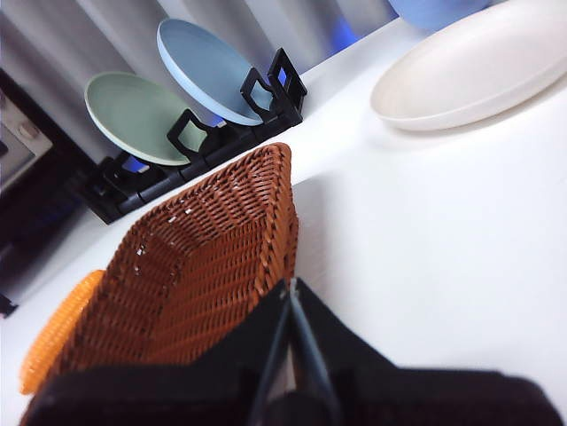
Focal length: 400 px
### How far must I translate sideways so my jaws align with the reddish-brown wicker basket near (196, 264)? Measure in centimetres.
left: 9.6 cm

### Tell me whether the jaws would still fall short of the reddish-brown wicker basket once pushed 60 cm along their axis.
no

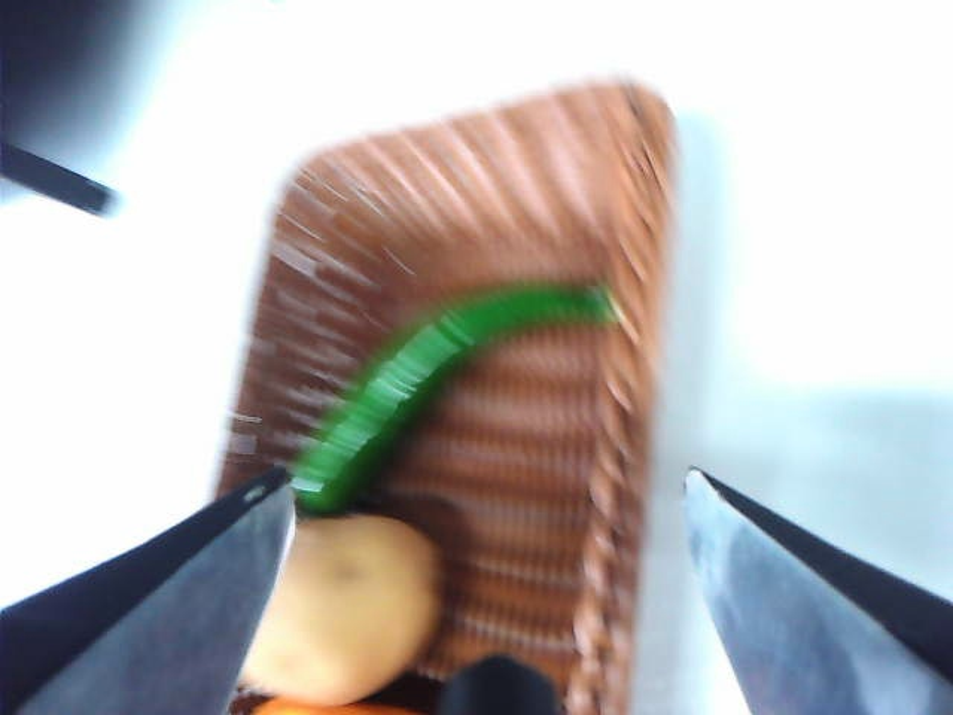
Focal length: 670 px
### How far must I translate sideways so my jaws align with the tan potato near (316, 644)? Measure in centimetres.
left: 1.4 cm

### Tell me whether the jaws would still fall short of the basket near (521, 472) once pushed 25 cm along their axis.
no

